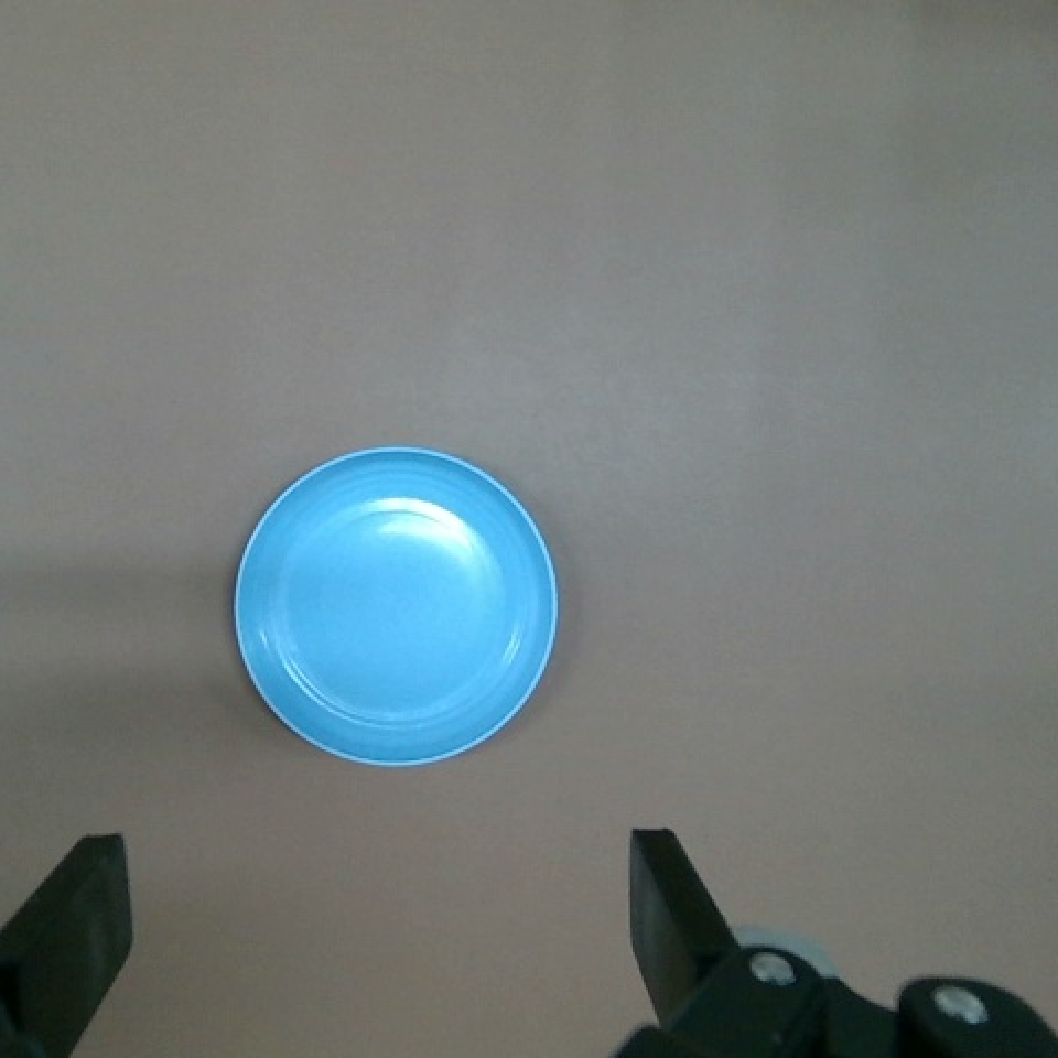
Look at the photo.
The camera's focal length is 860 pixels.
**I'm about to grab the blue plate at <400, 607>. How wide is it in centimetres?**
19.9 centimetres

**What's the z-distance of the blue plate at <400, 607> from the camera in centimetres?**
54.1 centimetres

